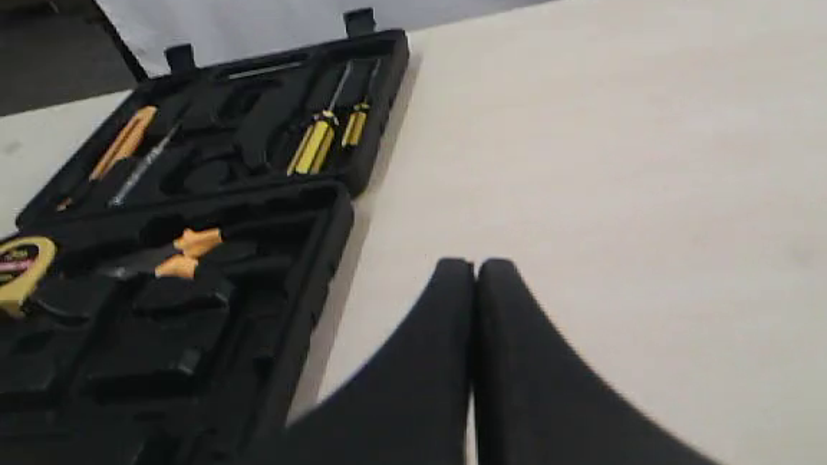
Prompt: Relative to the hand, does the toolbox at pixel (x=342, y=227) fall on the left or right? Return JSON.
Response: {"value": "left"}

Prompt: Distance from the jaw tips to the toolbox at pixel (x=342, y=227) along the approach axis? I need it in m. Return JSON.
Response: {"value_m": 0.297}

